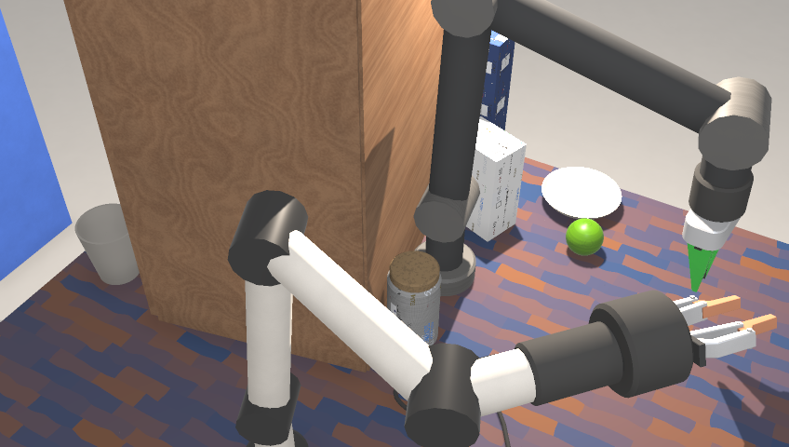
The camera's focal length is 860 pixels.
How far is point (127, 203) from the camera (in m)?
1.064
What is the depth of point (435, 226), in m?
1.168
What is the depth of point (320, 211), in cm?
97.2
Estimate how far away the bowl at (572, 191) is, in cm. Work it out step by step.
Real size ≈ 12.7 cm
Edge pixels: (541, 190), (620, 195)
Apparent size = √((620 - 541)² + (195 - 190)²) = 79 px
Depth = focal length · real size / apparent size = 860 · 12.7 / 79 = 138.3 cm
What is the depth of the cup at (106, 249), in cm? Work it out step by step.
Real size ≈ 11.8 cm
Edge pixels: (94, 206), (116, 284)
Apparent size = √((116 - 94)² + (284 - 206)²) = 81 px
Depth = focal length · real size / apparent size = 860 · 11.8 / 81 = 125.3 cm
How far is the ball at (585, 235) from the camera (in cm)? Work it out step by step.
Real size ≈ 5.5 cm
Edge pixels: (571, 250), (598, 223)
Apparent size = √((598 - 571)² + (250 - 223)²) = 38 px
Depth = focal length · real size / apparent size = 860 · 5.5 / 38 = 124.5 cm
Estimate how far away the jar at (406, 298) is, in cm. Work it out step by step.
Real size ≈ 6.8 cm
Edge pixels: (387, 298), (439, 298)
Apparent size = 439 - 387 = 52 px
Depth = focal length · real size / apparent size = 860 · 6.8 / 52 = 112.5 cm
